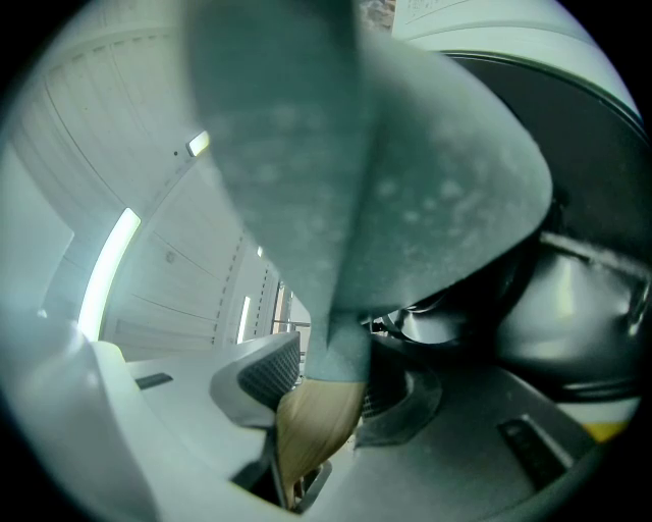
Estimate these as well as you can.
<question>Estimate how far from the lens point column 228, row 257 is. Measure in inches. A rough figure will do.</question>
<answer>105 inches.</answer>
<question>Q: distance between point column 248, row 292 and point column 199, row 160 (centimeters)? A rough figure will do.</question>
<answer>295 centimeters.</answer>
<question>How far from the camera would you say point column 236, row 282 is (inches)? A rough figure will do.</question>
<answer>107 inches.</answer>
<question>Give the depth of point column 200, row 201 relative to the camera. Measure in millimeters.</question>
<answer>1780 millimeters.</answer>
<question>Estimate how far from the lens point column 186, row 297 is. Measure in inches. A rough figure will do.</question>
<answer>65 inches.</answer>
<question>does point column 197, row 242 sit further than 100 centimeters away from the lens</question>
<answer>Yep.</answer>
